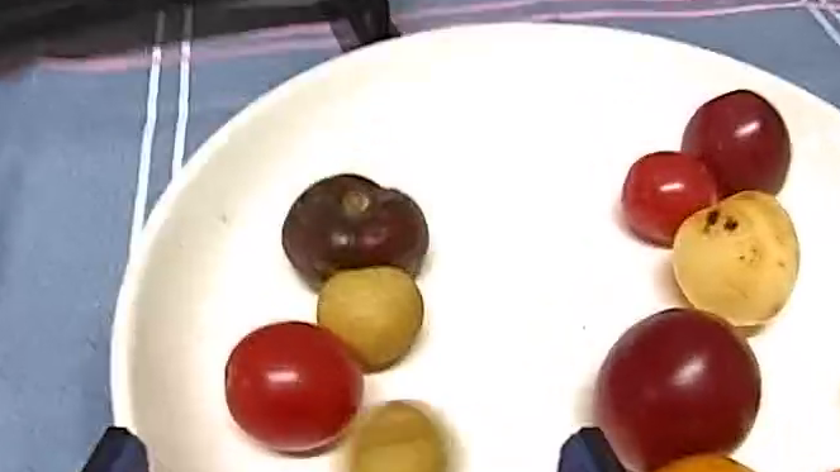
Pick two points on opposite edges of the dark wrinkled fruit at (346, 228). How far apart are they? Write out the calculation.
True size ~ 4.0 cm
Opposite edges: (283, 234), (425, 221)
Size in pixels = sqrt((425 - 283)**2 + (234 - 221)**2) = 143 px
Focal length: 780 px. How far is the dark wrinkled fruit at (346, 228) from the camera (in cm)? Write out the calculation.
Distance from the camera = focal length * true size / size in pixels = 780 * 4.0 / 143 = 21.8 cm
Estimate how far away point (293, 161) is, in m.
0.246
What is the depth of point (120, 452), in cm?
10.6
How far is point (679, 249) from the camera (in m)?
0.196
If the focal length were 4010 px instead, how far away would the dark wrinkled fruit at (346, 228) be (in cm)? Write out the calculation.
Distance from the camera = focal length * true size / size in pixels = 4010 * 4.0 / 143 = 112.2 cm
